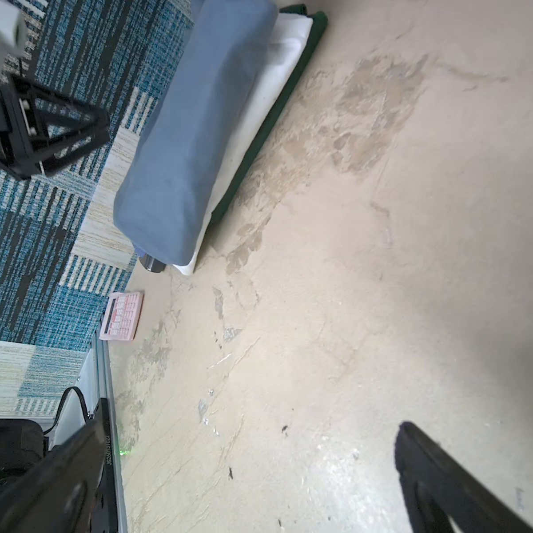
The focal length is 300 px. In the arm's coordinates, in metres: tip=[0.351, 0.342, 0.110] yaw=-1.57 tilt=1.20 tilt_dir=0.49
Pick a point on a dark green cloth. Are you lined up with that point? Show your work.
Dark green cloth: at (315, 32)
Spot straight below the gripper: (392, 434)
Error right in the picture ≈ 0.008 m (as if seen from straight overhead; perspective puts the point's pixel left of the landing spot)
Error up in the picture ≈ 0.311 m
Picture right, in the arm's axes = (cos(yaw), sin(yaw)) = (cos(-1.57), sin(-1.57)) = (0.001, -1.000)
Picture up, in the arm's axes = (-sin(yaw), cos(yaw)) = (1.000, 0.001)
Move = error right × picture right + error up × picture up = 0.008 × (0.001, -1.000) + 0.311 × (1.000, 0.001) = (0.311, -0.008) m
Goal = tip + move = (0.351, 0.342) + (0.311, -0.008) = (0.662, 0.334) m
Distance to move = √(0.311² + (-0.008)²) = 0.311 m
Lined up (within 0.02 m)? 0.311 ≥ 0.02, so no
